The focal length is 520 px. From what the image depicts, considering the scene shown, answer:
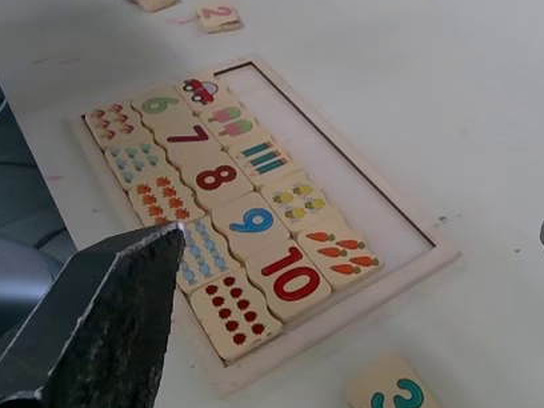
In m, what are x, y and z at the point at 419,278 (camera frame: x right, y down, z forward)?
(0.068, 0.034, 0.236)

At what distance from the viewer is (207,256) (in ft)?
0.796

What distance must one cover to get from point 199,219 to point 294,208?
4.7 cm

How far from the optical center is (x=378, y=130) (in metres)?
0.307

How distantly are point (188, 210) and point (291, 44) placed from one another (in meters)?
0.168

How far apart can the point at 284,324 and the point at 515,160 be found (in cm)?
16.8

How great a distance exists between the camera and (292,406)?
19.9 centimetres

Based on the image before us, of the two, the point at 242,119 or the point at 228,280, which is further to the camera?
the point at 242,119

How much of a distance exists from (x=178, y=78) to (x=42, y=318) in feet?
0.970

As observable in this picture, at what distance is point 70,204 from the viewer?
0.894ft

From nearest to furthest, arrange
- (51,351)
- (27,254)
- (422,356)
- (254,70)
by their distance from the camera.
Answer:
1. (51,351)
2. (422,356)
3. (254,70)
4. (27,254)

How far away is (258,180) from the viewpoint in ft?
0.901

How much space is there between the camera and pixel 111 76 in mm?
349

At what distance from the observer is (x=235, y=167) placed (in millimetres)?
282

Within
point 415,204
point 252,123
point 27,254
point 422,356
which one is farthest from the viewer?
point 27,254

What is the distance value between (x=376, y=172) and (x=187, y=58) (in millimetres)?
161

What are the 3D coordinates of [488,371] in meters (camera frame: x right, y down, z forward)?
(0.089, 0.069, 0.205)

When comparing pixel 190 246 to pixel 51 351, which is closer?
pixel 51 351

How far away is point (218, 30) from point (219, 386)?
0.878ft

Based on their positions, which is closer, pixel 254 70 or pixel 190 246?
pixel 190 246

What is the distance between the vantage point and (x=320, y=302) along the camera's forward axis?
226mm

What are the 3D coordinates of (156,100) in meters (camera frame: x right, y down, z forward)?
(-0.070, -0.063, 0.323)

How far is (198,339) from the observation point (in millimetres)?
218
